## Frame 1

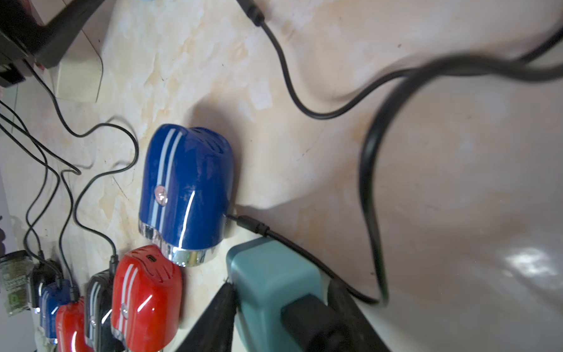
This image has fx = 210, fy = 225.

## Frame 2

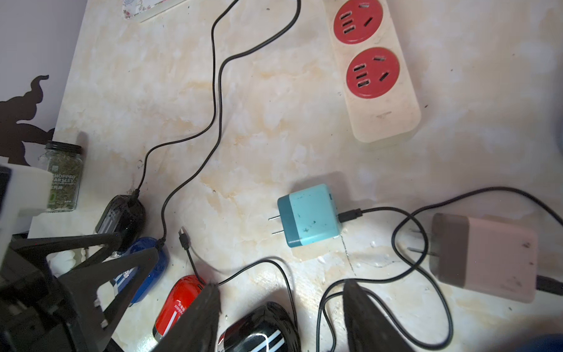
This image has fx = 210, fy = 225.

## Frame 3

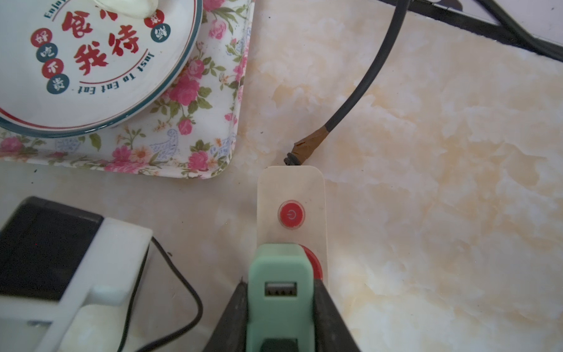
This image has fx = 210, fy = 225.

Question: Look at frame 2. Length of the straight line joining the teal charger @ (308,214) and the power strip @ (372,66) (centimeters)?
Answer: ~11.8 cm

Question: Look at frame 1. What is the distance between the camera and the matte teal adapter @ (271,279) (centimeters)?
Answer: ~8.0 cm

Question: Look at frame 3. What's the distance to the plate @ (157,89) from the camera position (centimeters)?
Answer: ~15.8 cm

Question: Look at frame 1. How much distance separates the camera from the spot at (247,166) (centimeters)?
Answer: ~12.4 cm

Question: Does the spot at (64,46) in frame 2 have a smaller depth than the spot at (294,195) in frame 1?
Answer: No

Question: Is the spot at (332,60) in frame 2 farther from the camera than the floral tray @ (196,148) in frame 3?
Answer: Yes

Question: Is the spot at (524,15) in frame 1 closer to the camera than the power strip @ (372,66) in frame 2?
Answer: Yes

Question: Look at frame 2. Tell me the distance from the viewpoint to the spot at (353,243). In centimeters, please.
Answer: ~18.4 cm

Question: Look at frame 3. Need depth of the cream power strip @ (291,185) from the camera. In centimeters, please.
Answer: ~14.4 cm

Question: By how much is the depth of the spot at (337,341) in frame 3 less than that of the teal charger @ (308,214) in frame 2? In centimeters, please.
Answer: 11.1 cm

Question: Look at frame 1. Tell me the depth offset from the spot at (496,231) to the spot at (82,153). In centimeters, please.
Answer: ~17.3 cm

